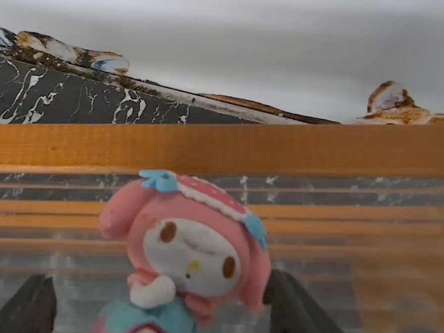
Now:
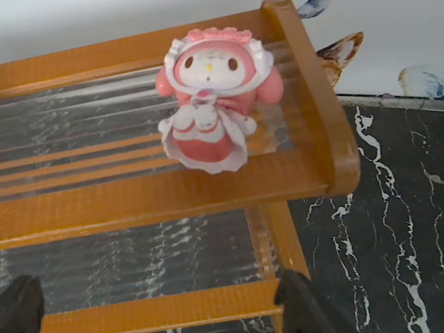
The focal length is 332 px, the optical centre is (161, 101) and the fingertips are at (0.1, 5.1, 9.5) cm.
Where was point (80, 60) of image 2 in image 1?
[376, 149]
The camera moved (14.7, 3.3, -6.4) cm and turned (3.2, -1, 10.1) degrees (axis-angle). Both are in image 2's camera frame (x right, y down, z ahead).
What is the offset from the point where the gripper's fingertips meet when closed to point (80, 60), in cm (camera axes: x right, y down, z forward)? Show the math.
Same point in image 1: (376, 149)
Lens distortion: small
Corrected for the turn = (376, 149) rotated by (-3.2, 1, -10.1) degrees = (393, 129)
Parallax in x = 393 - 80 = 313 px
Pixels from centre = 393 - 161 = 232 px
Depth = (focal length · move right - pixels from centre · move ahead) / parallax = (332 · 14.7 - 232 · (-6.4)) / 313 = (4880.4 - (-1484.8)) / 313 = 6365.2 / 313 = 20.3 cm
Right of the camera ≈ -4.9 cm
Down from the camera ≈ -2.3 cm
From the fingertips = (right, down, depth) - fingertips = (-4.9, -2.3, 20.3) - (0.1, 5.1, 9.5) = (-5.0, -7.4, 10.8) cm
Between the fingers? no
